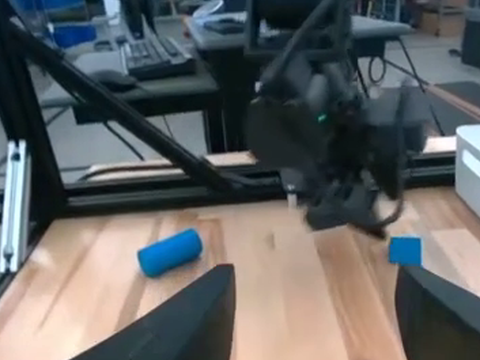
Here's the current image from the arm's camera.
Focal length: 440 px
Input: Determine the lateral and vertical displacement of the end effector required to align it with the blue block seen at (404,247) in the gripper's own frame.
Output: The sideways and vertical offset from the gripper's axis to the blue block seen at (404,247) is 11.9 centimetres right and 13.9 centimetres down.
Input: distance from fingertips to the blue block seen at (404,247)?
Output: The fingertips are 36.1 centimetres from the blue block seen at (404,247).
